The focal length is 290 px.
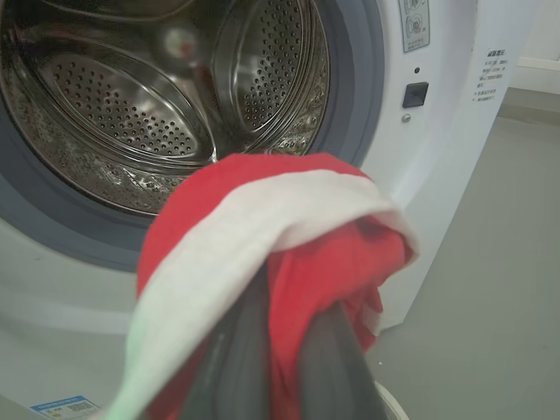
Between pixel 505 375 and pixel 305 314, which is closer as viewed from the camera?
pixel 305 314

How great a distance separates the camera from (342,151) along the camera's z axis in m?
0.285

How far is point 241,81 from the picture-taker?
1.934ft

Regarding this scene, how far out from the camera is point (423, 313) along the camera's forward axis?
23.62 inches

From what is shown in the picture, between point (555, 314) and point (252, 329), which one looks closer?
point (252, 329)

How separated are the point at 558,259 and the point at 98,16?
1094 mm

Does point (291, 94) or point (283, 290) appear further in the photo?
point (291, 94)

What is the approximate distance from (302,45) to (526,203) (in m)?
0.808

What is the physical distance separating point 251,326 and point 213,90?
600 millimetres

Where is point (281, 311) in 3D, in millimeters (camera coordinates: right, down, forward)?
(0, 24, 68)

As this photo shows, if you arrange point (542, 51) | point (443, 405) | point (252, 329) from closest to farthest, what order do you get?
point (252, 329)
point (443, 405)
point (542, 51)

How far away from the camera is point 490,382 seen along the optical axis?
48.9cm

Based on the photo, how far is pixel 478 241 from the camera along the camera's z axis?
73.6cm

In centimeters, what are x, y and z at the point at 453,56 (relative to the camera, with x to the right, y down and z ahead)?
(15.1, -13.4, 23.9)

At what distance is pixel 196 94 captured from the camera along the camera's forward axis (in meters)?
0.577

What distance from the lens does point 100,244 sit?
278 mm

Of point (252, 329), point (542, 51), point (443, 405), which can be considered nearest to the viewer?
point (252, 329)

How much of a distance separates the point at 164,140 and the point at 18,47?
10.58 inches

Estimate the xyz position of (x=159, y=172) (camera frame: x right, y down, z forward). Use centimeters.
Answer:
(-25.9, -8.0, 62.5)

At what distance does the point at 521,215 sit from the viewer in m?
0.797

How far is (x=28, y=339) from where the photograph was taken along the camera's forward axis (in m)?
0.300

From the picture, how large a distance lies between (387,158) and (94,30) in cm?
51.3

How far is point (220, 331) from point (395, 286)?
0.443 metres
